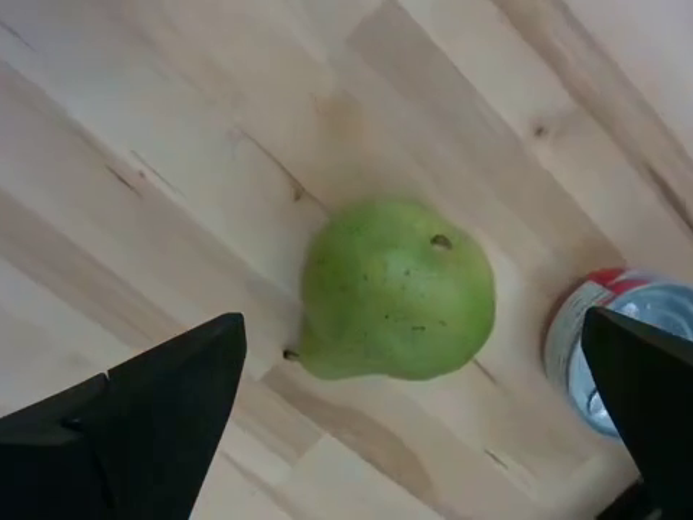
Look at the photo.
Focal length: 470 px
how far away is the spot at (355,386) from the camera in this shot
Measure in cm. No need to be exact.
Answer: Roughly 25 cm.
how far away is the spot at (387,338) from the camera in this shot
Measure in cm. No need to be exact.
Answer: Roughly 17 cm.
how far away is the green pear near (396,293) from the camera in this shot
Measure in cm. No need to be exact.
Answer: Roughly 17 cm.
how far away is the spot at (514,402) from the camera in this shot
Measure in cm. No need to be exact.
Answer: Roughly 26 cm.
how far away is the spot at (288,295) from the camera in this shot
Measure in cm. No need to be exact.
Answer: Roughly 23 cm.
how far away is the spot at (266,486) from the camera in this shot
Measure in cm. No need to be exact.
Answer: Roughly 26 cm.
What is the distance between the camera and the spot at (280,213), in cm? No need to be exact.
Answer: Roughly 22 cm.
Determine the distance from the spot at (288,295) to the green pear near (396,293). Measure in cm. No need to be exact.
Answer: Roughly 8 cm.
